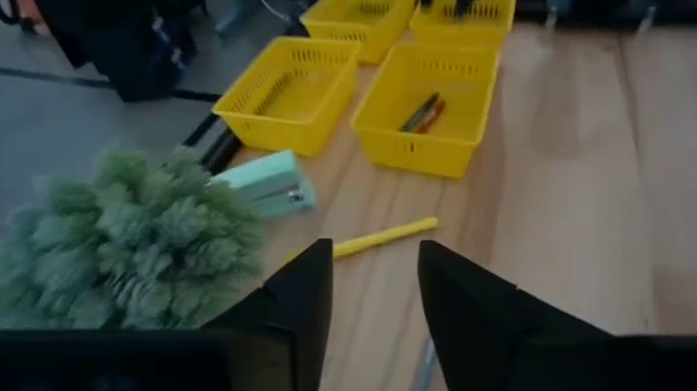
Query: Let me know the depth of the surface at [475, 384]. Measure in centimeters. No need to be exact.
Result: The surface at [475, 384] sits about 7 cm away.
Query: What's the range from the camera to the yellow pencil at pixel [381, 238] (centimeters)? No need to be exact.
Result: 32 cm from the camera.
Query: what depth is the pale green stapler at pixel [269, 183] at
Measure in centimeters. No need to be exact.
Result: 33 cm from the camera.
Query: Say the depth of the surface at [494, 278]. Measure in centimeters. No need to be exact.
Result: Looks like 8 cm.
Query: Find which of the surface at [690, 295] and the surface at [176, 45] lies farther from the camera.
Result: It's the surface at [176, 45].
